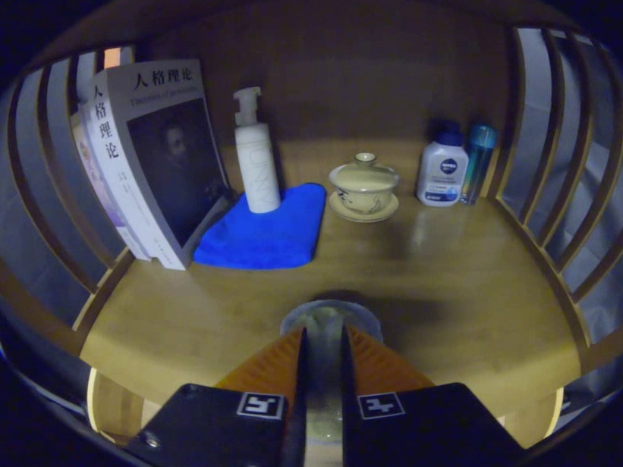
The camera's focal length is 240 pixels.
Point to the wooden countertop. Write 'n/a' for anything that's not in the picture.
<459, 297>

What's the length of the vector from pixel <350, 95> to pixel <230, 73>? Report lengths in inches.
6.5

Does pixel <476, 297> lie beyond 4 in of the camera? Return a boolean.
true

Say the depth of the saucer. Report lengths in inches. Write 'n/a' for anything that's not in the picture.
11.3

